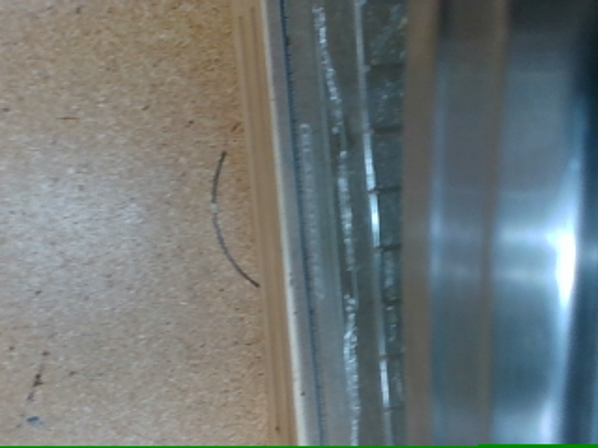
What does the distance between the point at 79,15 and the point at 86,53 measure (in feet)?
0.053

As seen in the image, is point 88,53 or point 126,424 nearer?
point 88,53

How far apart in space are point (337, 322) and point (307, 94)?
3.58 inches

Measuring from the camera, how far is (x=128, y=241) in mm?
284

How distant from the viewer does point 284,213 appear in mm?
231

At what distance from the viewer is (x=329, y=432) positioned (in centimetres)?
24.6

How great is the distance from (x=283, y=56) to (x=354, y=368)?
127 millimetres

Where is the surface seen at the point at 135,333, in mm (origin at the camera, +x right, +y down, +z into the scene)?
(-88, 57, 293)

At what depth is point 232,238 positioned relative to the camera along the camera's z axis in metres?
0.299

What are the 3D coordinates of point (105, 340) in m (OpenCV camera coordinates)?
(-0.102, 0.060, 0.290)

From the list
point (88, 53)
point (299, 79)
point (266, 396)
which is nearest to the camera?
point (299, 79)

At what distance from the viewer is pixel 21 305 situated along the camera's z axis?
0.274 metres

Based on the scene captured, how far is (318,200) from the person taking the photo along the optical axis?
22.2cm

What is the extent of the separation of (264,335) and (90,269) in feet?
0.313

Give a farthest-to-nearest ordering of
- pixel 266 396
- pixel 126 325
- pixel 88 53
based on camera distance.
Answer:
pixel 266 396, pixel 126 325, pixel 88 53

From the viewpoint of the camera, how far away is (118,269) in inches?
11.21

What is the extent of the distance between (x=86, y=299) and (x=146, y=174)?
0.068 meters

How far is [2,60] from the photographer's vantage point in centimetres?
25.3

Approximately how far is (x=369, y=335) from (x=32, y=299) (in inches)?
6.40

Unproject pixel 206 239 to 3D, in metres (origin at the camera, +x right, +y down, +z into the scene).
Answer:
(-0.052, 0.009, 0.295)

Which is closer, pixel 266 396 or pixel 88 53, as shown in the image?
pixel 88 53

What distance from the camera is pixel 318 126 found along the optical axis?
8.44 inches
